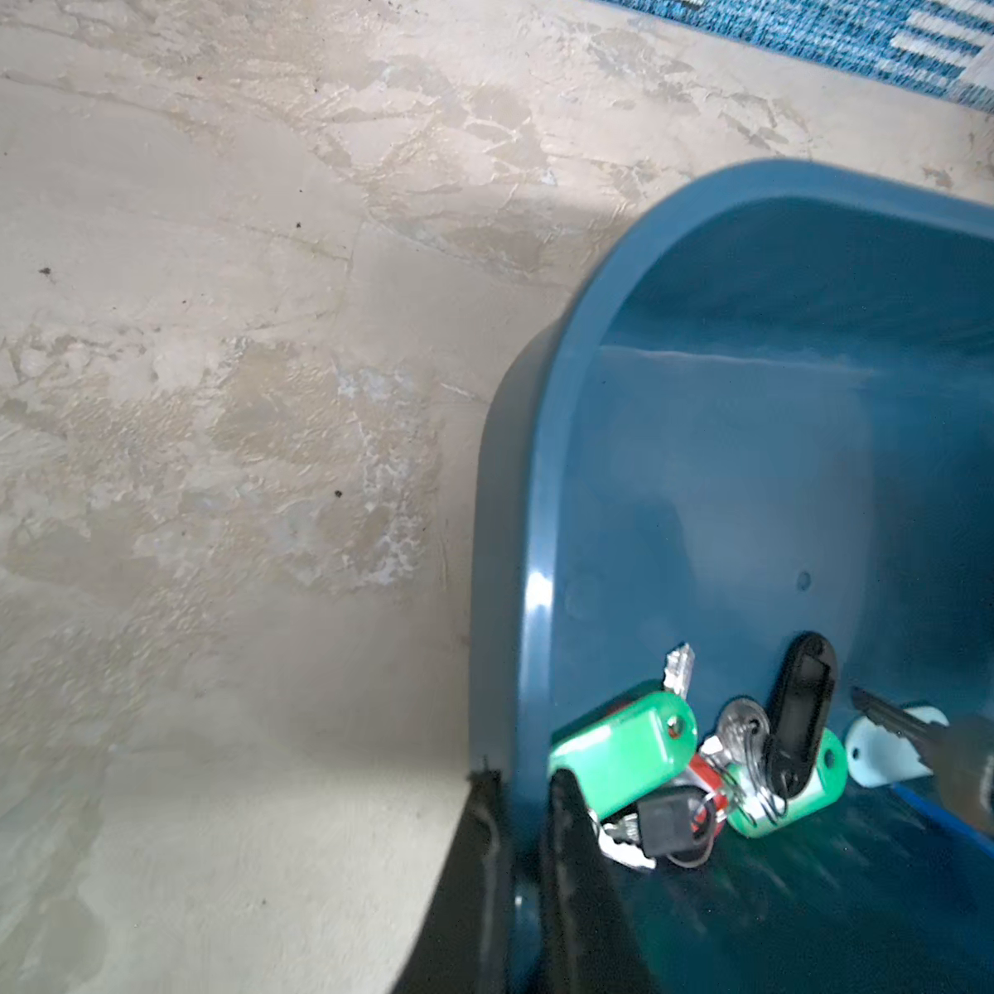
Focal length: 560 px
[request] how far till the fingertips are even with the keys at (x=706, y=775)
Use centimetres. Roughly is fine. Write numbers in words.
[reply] Five centimetres
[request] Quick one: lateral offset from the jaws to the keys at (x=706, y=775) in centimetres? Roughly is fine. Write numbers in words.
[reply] Five centimetres to the right
